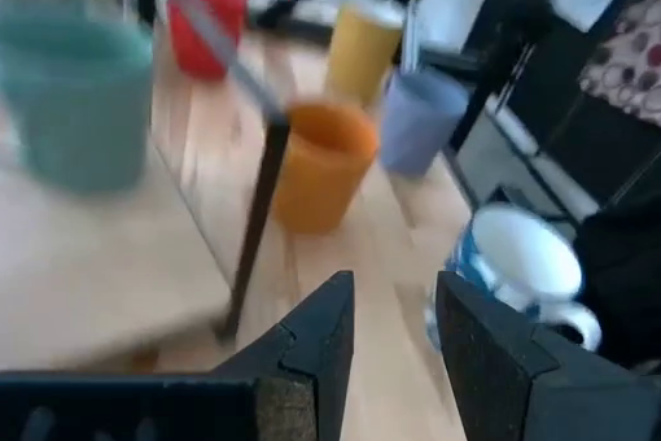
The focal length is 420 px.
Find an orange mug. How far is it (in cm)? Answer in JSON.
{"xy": [323, 164], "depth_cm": 32.0}
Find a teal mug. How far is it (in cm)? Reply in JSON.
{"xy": [69, 99], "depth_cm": 22.7}
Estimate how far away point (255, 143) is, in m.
0.465
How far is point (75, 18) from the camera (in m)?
0.269
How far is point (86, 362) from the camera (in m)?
0.217
